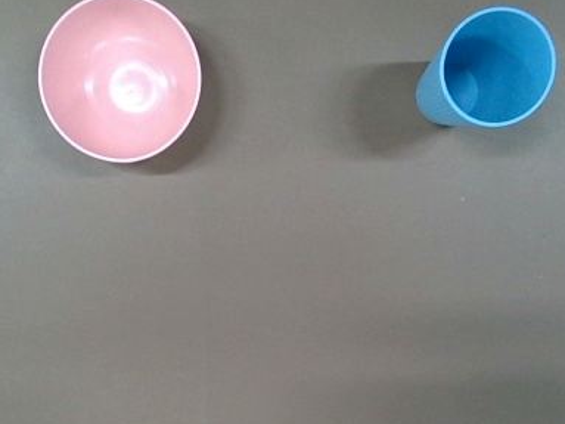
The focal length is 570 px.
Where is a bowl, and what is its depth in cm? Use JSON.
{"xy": [121, 65], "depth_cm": 50.5}
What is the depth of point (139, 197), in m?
0.53
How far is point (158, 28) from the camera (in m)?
0.48
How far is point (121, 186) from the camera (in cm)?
53.4
